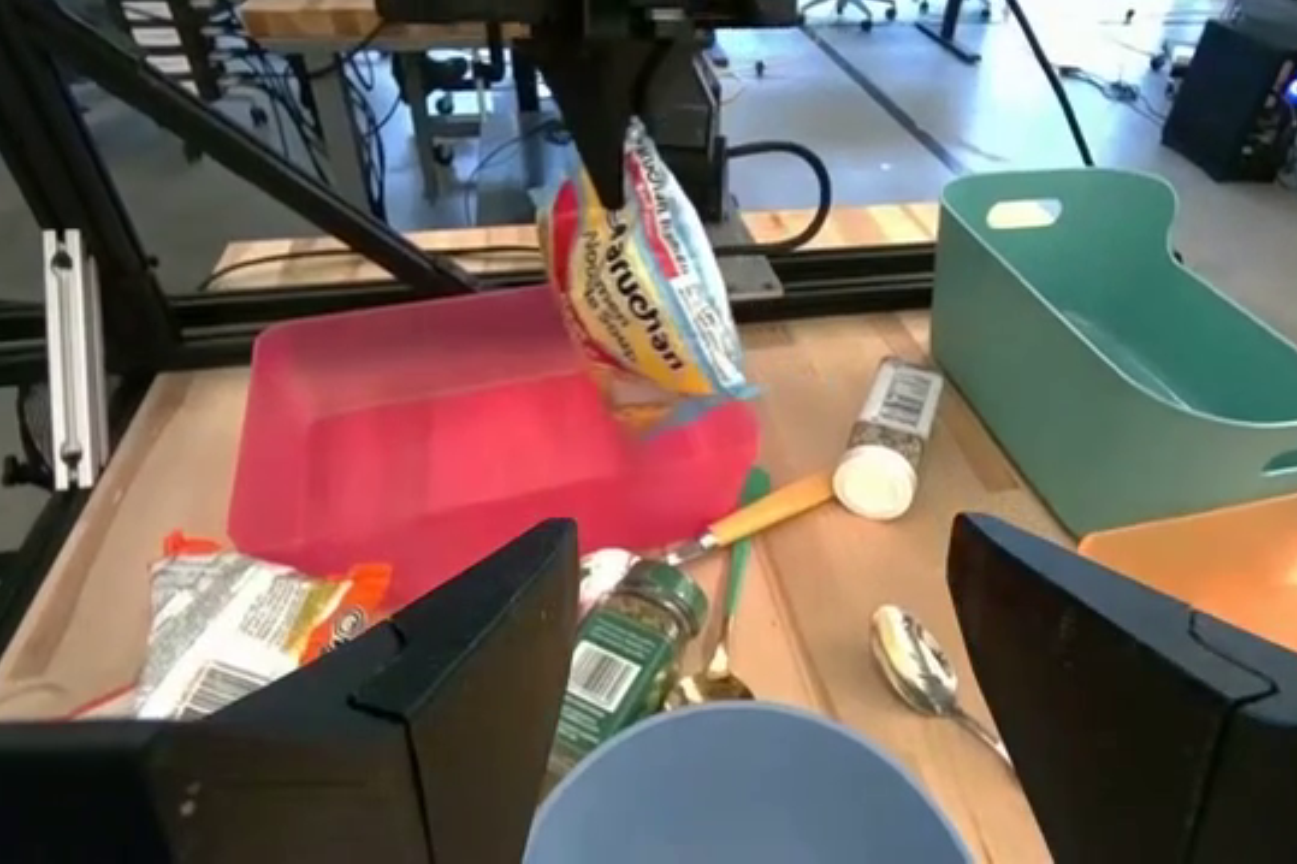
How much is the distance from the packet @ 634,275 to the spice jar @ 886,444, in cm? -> 18.4
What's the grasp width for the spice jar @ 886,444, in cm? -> 4.0
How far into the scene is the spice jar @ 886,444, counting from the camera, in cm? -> 44.2
